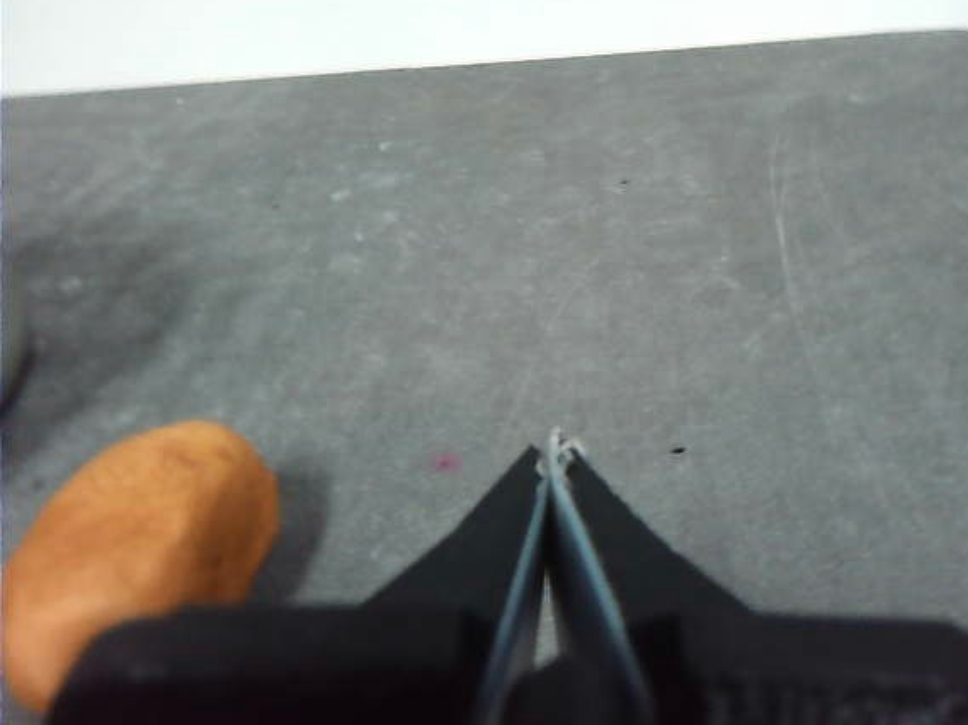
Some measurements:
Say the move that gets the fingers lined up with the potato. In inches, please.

To aim the arm at the potato, jog it 4.3 inches left and 2.4 inches down.

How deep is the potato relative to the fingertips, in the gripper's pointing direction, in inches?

Counting only the direction the gripper points, the potato is ahead of the jaw tips by 2.6 inches.

